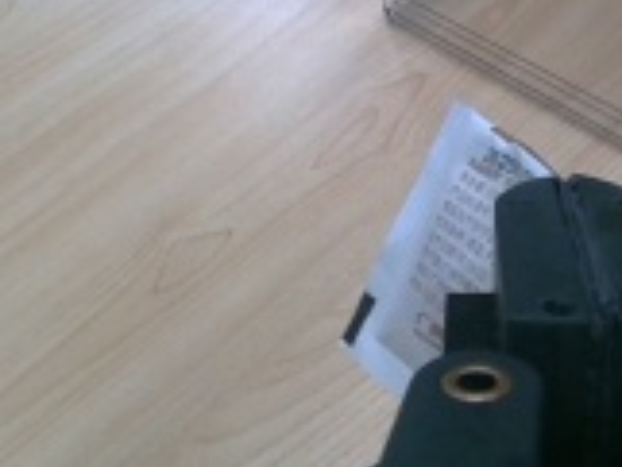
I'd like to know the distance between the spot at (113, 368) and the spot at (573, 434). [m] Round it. roughly 0.21 meters
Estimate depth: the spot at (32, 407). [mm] Depth: 265 millimeters.
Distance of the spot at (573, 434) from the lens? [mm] That's 79 millimeters.
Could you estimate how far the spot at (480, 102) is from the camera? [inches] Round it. The spot at (480, 102) sits about 12 inches away.
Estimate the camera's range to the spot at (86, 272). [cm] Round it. The spot at (86, 272) sits about 29 centimeters away.
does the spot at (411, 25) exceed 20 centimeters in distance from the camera yes
